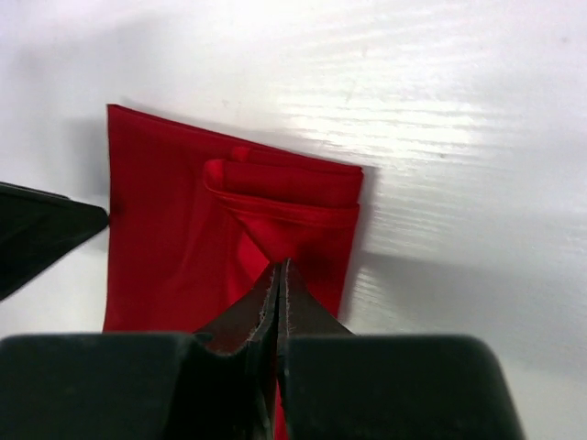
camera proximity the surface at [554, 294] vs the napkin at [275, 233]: surface at [554, 294]
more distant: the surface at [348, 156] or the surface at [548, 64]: surface at [348, 156]
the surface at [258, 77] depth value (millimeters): 172
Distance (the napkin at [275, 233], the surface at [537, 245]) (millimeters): 103
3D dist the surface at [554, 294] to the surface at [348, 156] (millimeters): 91
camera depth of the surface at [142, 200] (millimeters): 228
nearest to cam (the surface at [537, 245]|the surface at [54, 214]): surface at [537, 245]
